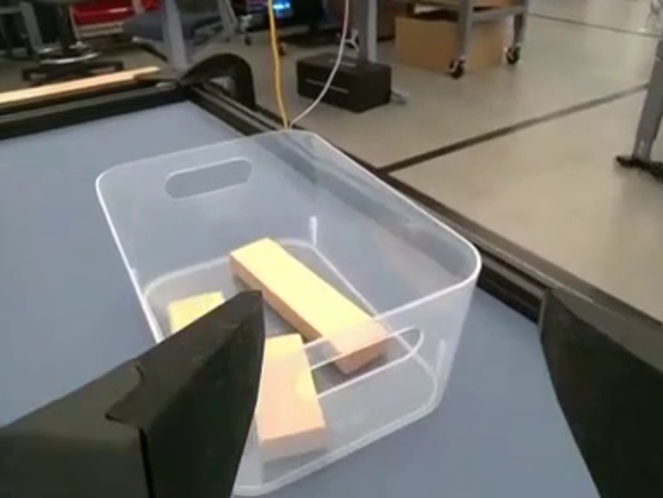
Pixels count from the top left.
Is the block at column 303, row 298 less than 12 inches from the gripper's fingertips? True or false?
true
Depth reading at the white bin at column 204, row 199?
14.2 inches
Should the end effector go left or right so it's aligned with the white bin at column 204, row 199?
left
